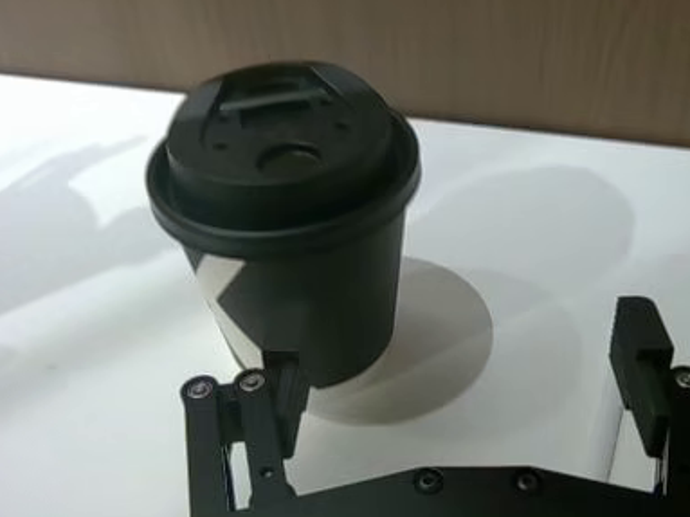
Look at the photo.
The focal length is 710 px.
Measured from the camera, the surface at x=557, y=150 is 39.4cm away.
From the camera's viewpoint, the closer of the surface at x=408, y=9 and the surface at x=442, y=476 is the surface at x=442, y=476.
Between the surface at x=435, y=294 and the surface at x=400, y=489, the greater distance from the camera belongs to the surface at x=435, y=294.
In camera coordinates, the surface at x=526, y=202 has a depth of 36.1cm.
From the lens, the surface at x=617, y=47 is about 36.1cm away.
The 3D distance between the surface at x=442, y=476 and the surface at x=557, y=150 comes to 30.9cm.
